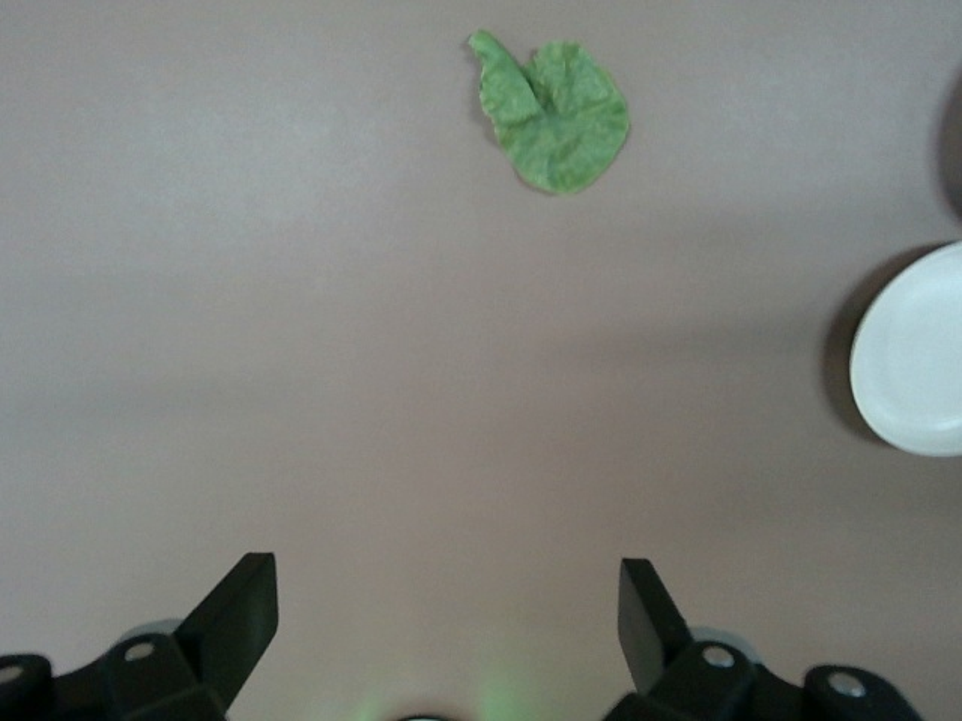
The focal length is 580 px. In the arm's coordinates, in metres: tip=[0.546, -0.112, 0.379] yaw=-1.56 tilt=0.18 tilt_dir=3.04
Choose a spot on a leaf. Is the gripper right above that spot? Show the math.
Leaf: pixel (556, 108)
Where the gripper would land: (482, 325)
Offset right in the image ≈ 0.065 m
Offset up in the image ≈ 0.182 m
Image right, in the arm's axes = (cos(yaw), sin(yaw)) = (cos(-1.56), sin(-1.56)) = (0.011, -1.000)
Image up, in the arm's axes = (-sin(yaw), cos(yaw)) = (1.000, 0.011)
Move = offset right × image right + offset up × image up = 0.065 × (0.011, -1.000) + 0.182 × (1.000, 0.011) = (0.183, -0.063) m
New position = tip + move = (0.546, -0.112) + (0.183, -0.063) = (0.729, -0.175) m
Distance to move = √(0.183² + (-0.063)²) = 0.194 m
Lined up (within 0.02 m)? 0.194 ≥ 0.02, so no
